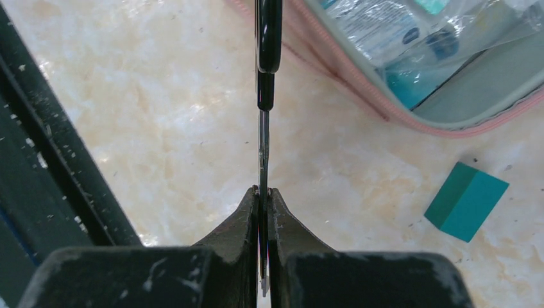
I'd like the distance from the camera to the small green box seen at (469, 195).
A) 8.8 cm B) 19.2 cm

B

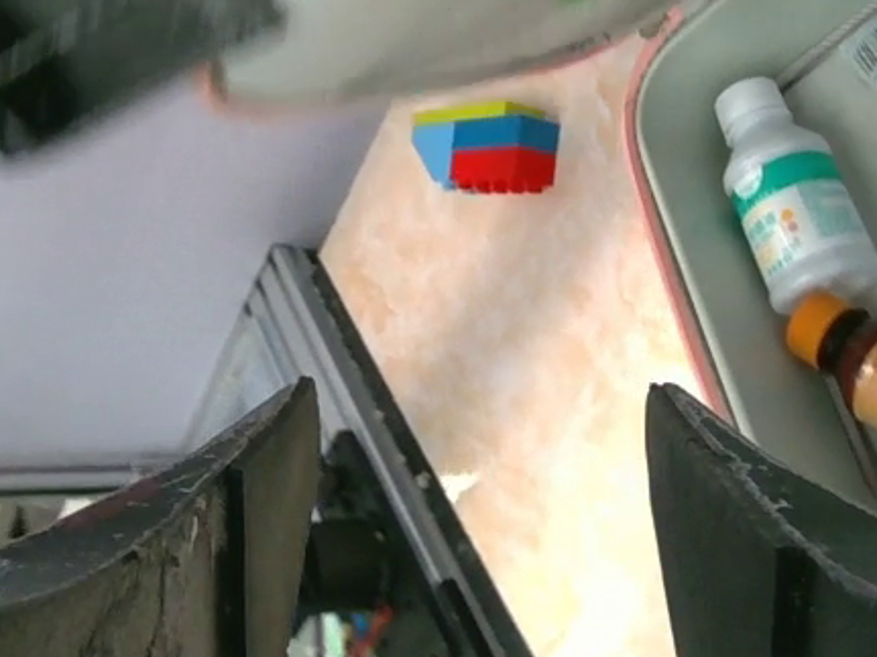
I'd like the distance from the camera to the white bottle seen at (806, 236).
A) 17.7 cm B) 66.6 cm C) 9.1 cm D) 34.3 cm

D

